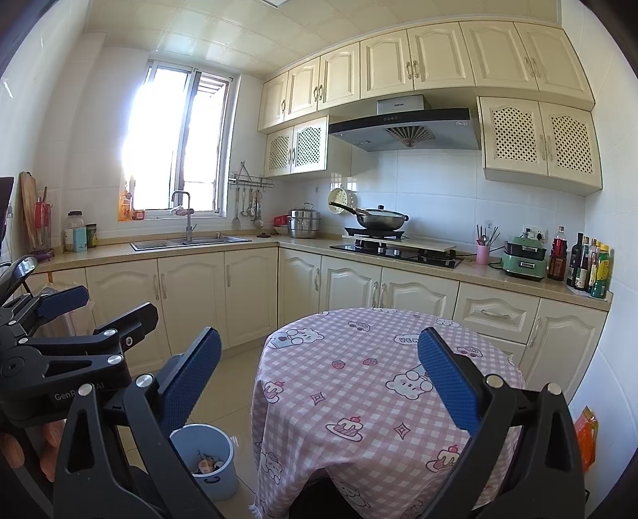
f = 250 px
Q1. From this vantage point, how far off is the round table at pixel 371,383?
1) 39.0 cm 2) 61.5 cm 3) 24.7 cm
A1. 1

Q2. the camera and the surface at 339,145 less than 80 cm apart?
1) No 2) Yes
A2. 1

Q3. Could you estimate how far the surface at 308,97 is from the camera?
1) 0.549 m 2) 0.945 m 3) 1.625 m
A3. 3

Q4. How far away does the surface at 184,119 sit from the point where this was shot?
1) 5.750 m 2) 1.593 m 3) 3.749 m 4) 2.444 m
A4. 2

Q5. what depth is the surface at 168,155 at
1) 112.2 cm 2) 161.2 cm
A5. 2

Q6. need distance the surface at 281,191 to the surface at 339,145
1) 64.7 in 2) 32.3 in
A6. 2

